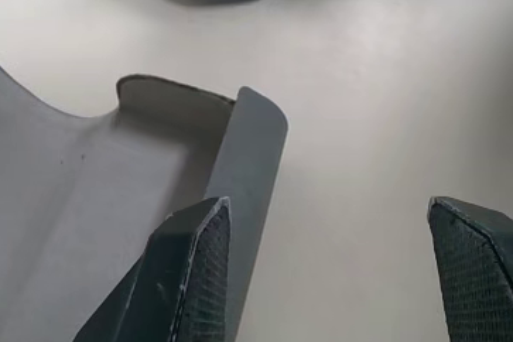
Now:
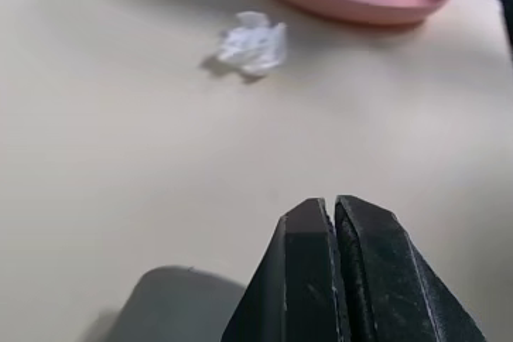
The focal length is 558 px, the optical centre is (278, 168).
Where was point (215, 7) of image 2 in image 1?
out of view
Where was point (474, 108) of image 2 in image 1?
out of view
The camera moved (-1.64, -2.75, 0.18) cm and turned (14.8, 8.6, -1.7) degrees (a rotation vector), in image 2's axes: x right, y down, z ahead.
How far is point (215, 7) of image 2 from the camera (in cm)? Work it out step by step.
In image 1: out of view, so can't triangulate
Depth by eye ~ 40.2 cm
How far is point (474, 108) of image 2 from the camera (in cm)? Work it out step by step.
In image 1: out of view, so can't triangulate
Depth by eye ~ 36.7 cm
